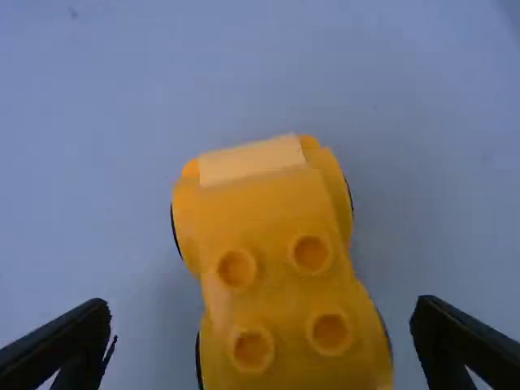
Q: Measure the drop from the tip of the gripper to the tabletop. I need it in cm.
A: 3.8
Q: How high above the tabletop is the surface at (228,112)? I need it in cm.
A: 0.0
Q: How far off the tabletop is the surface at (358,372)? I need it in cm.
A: 6.0
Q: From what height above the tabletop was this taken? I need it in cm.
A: 13.7
